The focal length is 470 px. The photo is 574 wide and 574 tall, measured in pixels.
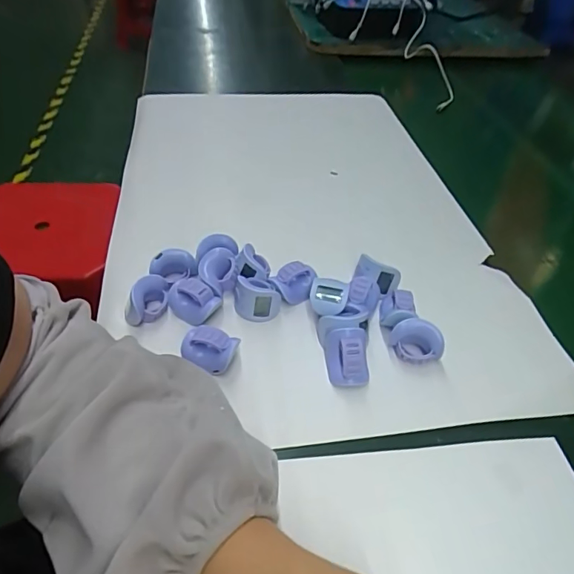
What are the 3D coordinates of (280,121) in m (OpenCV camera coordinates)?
(-0.011, -0.276, 0.782)

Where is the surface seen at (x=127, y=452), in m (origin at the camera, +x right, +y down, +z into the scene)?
(-0.080, 0.083, 0.235)

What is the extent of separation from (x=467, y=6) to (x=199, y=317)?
108.5 cm

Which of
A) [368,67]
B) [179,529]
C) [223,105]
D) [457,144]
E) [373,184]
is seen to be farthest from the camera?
[457,144]

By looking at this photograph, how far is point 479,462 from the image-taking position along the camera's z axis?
0.308 meters

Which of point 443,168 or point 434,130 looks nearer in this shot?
point 434,130

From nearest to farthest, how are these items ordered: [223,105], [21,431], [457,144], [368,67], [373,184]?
[21,431] → [223,105] → [368,67] → [373,184] → [457,144]

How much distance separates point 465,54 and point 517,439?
76.2cm

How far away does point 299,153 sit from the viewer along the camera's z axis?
2.899 ft

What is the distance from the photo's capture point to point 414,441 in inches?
12.46

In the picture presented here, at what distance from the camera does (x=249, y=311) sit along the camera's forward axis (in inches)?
15.04

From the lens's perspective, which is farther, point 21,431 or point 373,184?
point 373,184

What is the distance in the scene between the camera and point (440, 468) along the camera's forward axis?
12.05 inches

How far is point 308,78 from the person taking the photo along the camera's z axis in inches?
34.23

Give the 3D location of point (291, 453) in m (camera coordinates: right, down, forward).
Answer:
(0.003, 0.109, 0.307)

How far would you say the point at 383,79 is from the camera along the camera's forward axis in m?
0.833

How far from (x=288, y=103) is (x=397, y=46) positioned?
25.9 centimetres

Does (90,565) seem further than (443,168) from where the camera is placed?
No

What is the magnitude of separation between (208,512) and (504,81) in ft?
3.400

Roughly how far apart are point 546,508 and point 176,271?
32.3 centimetres

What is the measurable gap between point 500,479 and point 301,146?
69.2 cm

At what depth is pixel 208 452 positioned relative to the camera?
223 millimetres

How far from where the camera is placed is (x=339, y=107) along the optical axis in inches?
29.57
